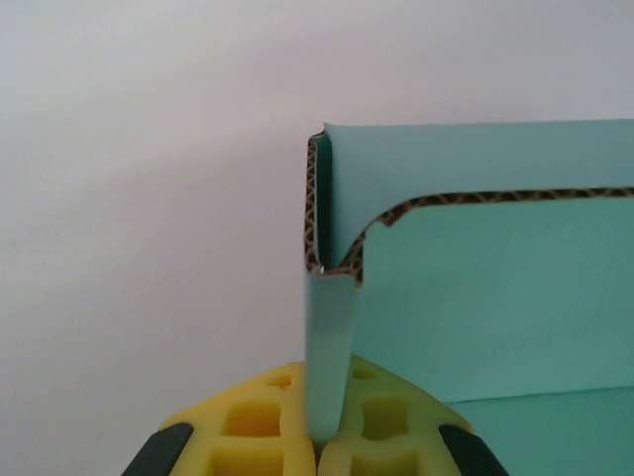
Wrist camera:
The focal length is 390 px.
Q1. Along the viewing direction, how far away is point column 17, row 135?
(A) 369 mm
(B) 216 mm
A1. B

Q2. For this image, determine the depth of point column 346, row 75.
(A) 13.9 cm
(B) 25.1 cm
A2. B

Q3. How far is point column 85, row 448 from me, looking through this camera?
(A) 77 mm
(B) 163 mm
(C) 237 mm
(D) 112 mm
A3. B

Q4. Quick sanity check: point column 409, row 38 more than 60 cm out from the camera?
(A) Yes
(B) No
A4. B

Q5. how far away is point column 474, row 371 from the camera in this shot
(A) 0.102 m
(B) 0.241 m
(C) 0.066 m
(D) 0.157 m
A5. A

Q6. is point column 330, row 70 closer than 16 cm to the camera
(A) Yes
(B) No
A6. B

